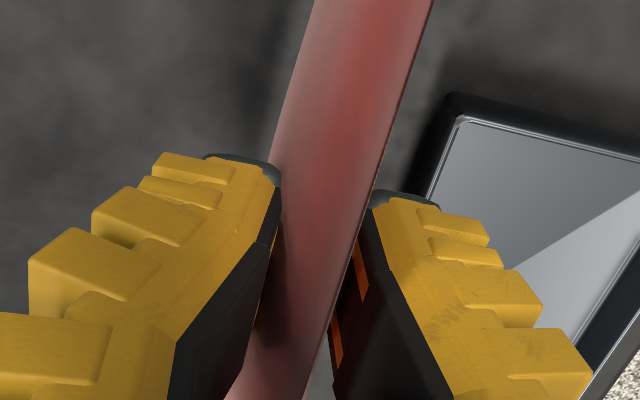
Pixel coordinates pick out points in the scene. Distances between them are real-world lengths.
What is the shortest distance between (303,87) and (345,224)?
41 millimetres

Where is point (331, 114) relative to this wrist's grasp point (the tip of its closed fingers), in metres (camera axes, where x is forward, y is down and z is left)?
(-0.031, -0.026, -0.004)

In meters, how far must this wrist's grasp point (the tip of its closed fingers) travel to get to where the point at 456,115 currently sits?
0.200

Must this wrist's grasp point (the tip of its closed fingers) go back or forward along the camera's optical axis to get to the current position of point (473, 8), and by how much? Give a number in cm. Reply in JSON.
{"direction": "forward", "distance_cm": 18.3}

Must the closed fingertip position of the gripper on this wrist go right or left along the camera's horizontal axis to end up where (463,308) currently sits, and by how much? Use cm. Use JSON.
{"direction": "right", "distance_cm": 2.4}

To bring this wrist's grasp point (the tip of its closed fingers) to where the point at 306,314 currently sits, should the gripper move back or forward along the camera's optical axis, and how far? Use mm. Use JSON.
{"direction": "back", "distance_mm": 26}

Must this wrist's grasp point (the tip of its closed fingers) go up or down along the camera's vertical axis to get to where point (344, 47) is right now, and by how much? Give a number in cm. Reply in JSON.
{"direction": "up", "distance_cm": 3.5}

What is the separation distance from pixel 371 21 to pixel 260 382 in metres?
0.069

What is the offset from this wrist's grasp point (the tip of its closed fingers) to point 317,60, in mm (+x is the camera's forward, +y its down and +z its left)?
(-15, -38, -2)

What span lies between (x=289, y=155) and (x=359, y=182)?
0.124 ft

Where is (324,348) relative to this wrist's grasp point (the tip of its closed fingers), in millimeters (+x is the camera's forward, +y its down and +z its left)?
(309, 91, -6)

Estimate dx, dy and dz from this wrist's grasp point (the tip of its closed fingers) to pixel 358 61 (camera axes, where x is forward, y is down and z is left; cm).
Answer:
(-3.9, -3.2, -0.8)

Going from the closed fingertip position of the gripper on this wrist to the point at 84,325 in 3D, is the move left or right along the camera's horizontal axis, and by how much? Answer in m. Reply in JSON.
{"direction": "left", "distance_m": 0.025}

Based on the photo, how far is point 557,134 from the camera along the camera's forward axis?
0.986 ft

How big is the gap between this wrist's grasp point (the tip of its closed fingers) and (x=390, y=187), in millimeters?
244

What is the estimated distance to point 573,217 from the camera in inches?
14.05

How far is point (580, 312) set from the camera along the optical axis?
15.56 inches

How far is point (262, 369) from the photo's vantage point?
111mm

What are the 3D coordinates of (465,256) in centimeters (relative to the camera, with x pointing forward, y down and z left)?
(10.4, 1.0, -2.5)

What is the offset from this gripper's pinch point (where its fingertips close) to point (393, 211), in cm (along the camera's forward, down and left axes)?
(-0.6, -1.2, -1.6)
